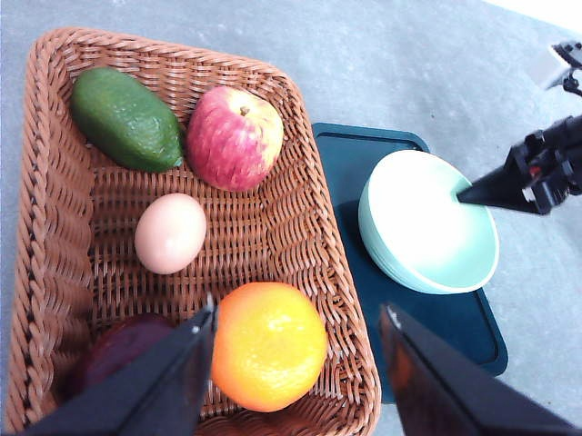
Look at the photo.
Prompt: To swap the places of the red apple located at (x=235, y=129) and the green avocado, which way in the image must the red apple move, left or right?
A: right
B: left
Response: B

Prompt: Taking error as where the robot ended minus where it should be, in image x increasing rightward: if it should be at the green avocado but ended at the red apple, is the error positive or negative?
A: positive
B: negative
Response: A

